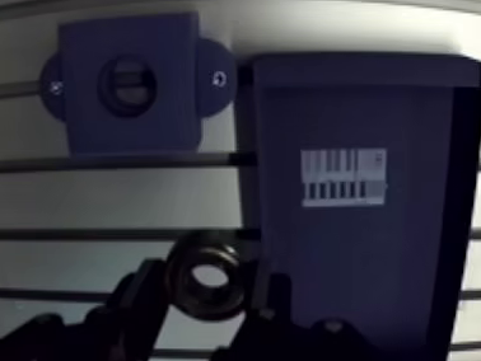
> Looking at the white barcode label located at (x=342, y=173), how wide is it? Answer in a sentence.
The breadth of the white barcode label located at (x=342, y=173) is about 3.5cm.
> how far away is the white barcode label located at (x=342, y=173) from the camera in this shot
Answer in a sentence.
In this image, the depth of the white barcode label located at (x=342, y=173) is roughly 28.7cm.
